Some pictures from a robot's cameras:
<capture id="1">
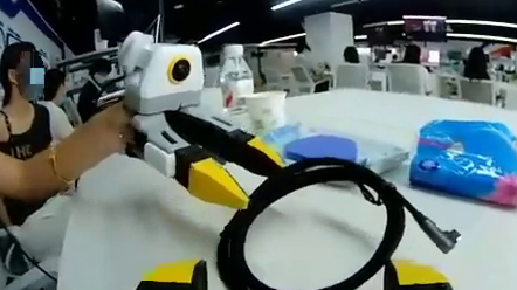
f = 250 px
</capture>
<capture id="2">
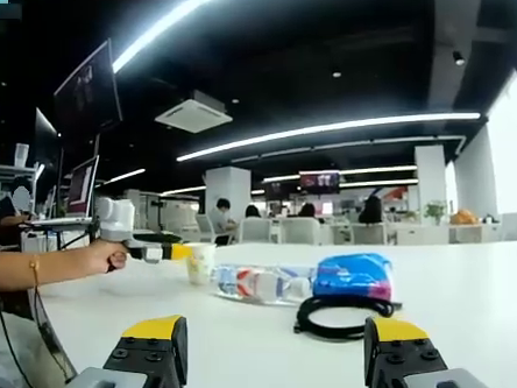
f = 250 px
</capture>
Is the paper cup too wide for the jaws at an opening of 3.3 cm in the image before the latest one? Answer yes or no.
Yes.
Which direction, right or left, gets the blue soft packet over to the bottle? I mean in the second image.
Left.
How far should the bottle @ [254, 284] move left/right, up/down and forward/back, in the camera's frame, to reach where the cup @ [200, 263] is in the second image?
Left: 12.4 cm, up: 0.7 cm, forward: 11.4 cm.
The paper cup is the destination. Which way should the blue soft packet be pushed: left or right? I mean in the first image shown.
Left.
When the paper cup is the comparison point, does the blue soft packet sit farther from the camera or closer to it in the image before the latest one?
Closer.
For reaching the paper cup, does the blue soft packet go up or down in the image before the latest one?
Up.
